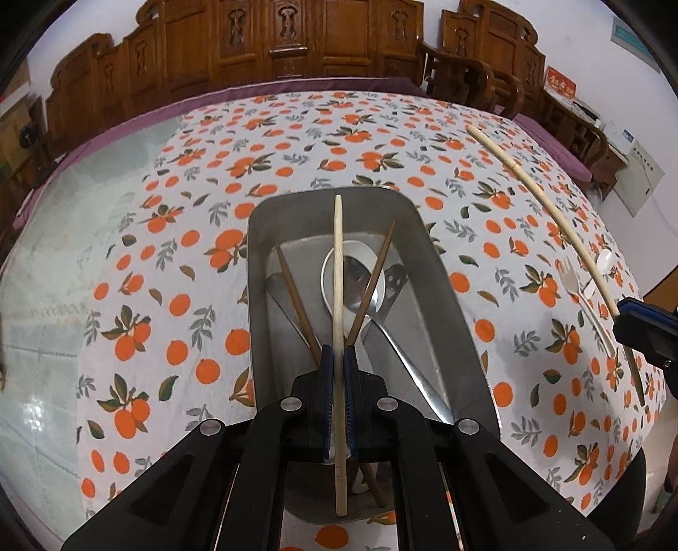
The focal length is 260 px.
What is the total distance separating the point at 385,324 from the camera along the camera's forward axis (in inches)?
7.59

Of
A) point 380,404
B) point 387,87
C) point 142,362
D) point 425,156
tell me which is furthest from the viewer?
point 387,87

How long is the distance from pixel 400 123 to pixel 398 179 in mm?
183

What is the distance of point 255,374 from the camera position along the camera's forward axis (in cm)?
12.1

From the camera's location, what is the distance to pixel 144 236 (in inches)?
9.01

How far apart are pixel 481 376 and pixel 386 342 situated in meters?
0.075

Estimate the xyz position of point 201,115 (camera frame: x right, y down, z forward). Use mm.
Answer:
(-282, -354, 393)

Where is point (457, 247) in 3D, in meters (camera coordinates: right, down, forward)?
(0.118, -0.041, 0.238)

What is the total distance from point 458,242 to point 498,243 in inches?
2.18

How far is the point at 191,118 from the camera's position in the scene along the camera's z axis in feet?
1.288

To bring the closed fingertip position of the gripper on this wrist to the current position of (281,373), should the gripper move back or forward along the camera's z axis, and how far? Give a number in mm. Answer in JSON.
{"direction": "forward", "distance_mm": 40}

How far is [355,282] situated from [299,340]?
2.30 inches

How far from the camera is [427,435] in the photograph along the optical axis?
0.064 meters

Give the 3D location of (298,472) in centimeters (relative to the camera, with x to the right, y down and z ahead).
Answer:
(-2.6, 11.9, 13.7)

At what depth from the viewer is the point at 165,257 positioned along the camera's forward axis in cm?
21.7

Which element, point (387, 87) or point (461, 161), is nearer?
point (461, 161)

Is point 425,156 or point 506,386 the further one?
point 425,156

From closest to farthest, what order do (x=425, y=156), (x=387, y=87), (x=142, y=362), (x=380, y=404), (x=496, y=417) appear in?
1. (x=380, y=404)
2. (x=496, y=417)
3. (x=142, y=362)
4. (x=425, y=156)
5. (x=387, y=87)

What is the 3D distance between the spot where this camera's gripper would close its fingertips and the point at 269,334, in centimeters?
7.1

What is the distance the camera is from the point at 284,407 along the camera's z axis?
7.8 centimetres

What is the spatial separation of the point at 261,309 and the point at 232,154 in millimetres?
260

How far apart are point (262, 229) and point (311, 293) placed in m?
0.062

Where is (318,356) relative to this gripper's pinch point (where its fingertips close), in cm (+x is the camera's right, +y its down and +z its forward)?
(-1.4, 1.2, 4.4)

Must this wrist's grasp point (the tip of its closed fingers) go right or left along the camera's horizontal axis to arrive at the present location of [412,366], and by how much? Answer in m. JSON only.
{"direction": "right", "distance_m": 0.053}

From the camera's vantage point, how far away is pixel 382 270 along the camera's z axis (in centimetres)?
21.4

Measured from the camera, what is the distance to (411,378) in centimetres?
17.3
